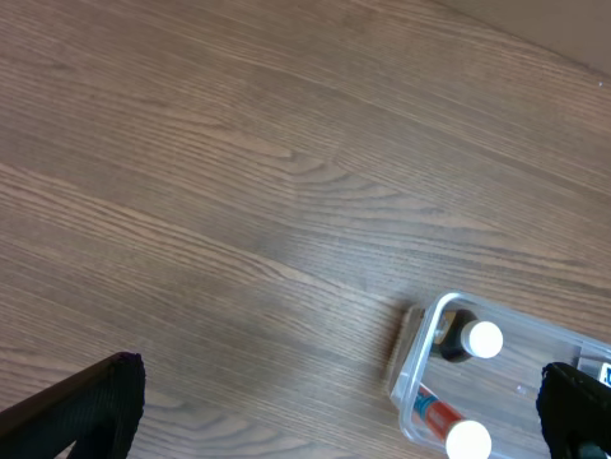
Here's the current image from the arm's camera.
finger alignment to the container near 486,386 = 16.3 cm to the right and 28.5 cm down.
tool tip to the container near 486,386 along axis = 26.4 cm.
